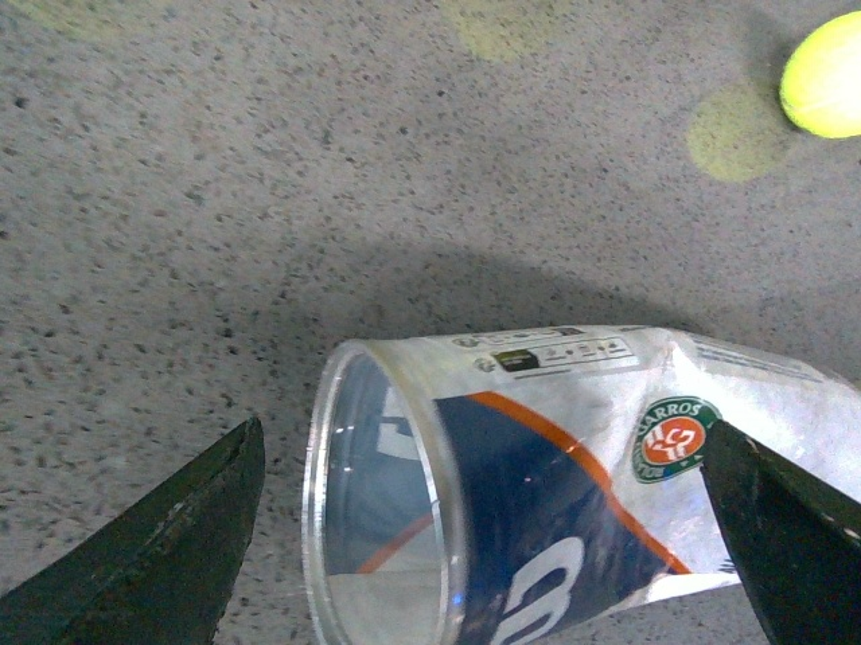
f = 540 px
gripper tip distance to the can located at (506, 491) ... 0.012 meters.
